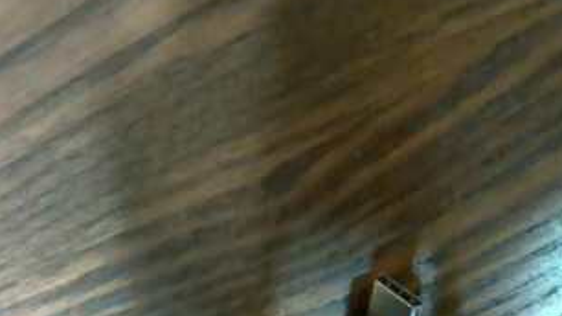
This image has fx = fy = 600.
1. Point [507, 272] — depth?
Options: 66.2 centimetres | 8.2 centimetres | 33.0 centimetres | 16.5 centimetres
8.2 centimetres
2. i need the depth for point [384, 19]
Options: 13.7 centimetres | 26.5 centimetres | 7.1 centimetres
7.1 centimetres
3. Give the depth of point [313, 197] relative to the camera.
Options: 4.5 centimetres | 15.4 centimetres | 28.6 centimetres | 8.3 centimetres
8.3 centimetres
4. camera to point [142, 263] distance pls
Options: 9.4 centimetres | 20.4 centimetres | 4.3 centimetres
9.4 centimetres
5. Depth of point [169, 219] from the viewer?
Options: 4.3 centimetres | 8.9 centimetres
8.9 centimetres
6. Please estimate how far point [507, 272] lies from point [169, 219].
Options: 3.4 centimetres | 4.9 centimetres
4.9 centimetres
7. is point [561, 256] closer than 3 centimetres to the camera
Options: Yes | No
No
